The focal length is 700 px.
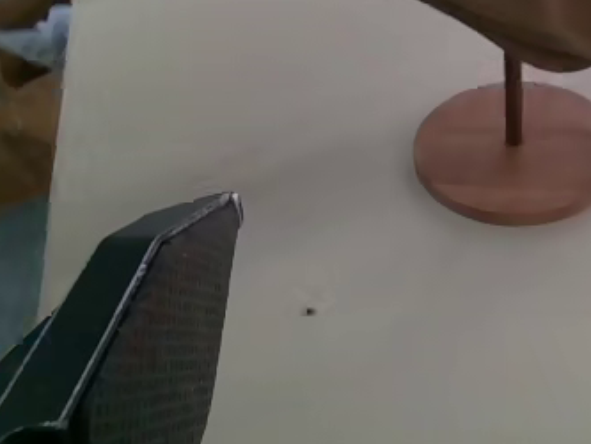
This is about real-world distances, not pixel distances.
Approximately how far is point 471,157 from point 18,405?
1.485 ft

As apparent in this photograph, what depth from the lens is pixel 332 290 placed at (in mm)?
440

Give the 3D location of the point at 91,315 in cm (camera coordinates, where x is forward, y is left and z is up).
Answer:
(7.0, 1.9, -0.9)

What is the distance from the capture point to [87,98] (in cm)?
66.2

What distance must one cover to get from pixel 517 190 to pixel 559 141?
5.9 centimetres

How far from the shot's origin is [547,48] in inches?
12.53

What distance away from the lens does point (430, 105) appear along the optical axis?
54.9cm

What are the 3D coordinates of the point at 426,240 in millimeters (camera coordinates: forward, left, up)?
(453, -86, -12)

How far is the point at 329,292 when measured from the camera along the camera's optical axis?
1.446ft

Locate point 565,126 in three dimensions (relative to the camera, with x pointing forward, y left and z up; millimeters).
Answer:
(486, -196, 69)

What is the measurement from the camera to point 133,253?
0.253ft

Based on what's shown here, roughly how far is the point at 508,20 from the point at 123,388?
293mm

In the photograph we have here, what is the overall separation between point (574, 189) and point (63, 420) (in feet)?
1.428

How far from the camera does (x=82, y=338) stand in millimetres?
68

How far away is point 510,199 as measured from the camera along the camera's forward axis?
1.476 feet

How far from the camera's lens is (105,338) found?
0.221 feet
